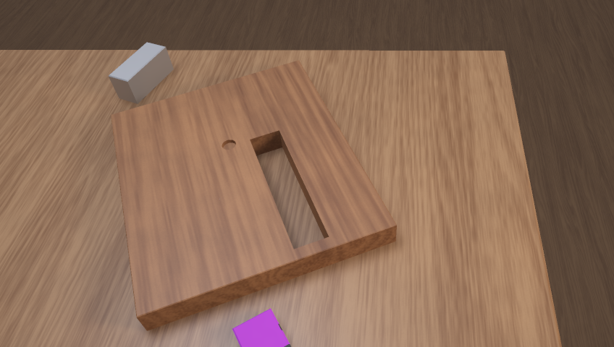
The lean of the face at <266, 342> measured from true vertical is 90 degrees.
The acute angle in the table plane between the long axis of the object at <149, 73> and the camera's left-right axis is 63 degrees.
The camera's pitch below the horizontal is 48 degrees.
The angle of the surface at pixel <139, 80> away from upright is 0 degrees.
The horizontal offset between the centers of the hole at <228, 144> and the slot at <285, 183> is 6 centimetres.
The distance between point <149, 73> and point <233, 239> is 20 centimetres.
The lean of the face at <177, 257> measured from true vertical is 90 degrees.
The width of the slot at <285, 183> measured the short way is 2 centimetres.
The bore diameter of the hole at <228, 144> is 1 centimetre.
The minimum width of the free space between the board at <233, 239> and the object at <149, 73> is 3 centimetres.
